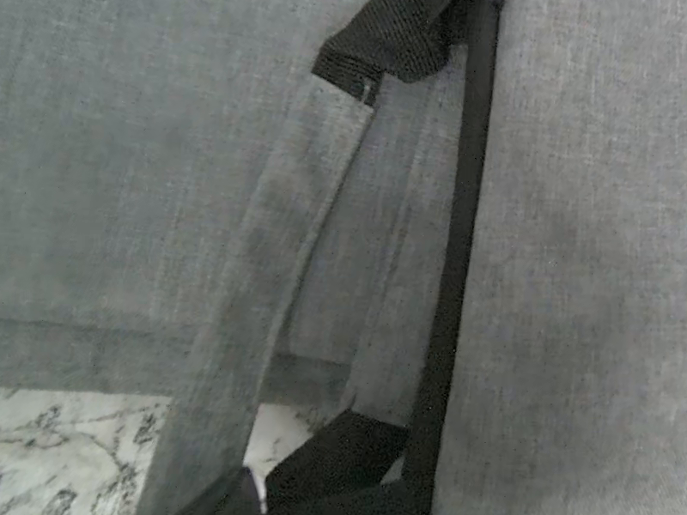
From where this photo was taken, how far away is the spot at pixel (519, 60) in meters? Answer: ~0.141 meters
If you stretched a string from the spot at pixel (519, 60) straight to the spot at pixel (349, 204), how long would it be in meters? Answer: ~0.059 meters
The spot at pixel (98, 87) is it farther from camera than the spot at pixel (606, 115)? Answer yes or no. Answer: yes
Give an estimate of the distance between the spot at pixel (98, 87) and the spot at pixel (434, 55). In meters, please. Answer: ~0.085 meters
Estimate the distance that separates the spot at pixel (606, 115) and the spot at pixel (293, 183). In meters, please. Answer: ~0.085 meters
